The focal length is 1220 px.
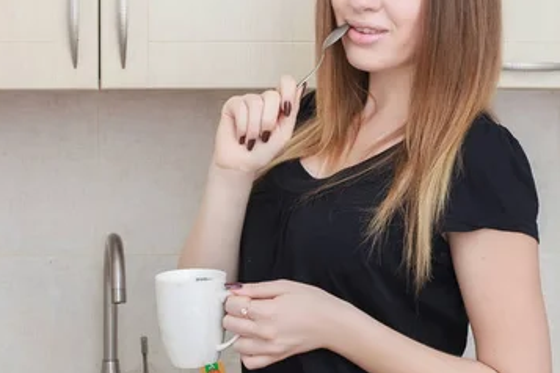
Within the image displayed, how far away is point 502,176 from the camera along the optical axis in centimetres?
138

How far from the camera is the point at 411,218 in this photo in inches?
53.7

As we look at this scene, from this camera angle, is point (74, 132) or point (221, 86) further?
point (74, 132)

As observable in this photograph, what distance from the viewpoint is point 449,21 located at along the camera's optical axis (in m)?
1.41

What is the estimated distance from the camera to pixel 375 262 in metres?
1.39

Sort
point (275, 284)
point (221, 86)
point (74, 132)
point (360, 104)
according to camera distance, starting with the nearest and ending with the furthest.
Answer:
1. point (275, 284)
2. point (360, 104)
3. point (221, 86)
4. point (74, 132)

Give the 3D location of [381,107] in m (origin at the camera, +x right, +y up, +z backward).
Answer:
(0.13, 0.10, -1.55)

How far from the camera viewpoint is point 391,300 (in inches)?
55.3

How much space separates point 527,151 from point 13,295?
0.99 meters

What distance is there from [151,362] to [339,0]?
3.27 ft

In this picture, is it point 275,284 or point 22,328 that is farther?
point 22,328

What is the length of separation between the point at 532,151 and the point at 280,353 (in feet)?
3.52

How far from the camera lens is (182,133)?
2227 millimetres

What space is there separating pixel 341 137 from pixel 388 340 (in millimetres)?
312

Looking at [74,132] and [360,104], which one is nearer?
[360,104]

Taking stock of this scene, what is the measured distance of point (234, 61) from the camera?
6.13 ft

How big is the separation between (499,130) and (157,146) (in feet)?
3.07

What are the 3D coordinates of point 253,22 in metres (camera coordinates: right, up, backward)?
(-0.04, 0.25, -1.87)

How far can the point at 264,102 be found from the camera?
4.59 feet

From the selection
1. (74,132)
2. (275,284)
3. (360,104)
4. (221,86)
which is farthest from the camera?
(74,132)

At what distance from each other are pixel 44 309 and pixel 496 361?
1.11 metres

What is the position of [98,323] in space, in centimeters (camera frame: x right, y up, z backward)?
(-33, -25, -224)

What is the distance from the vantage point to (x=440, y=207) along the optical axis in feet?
4.45
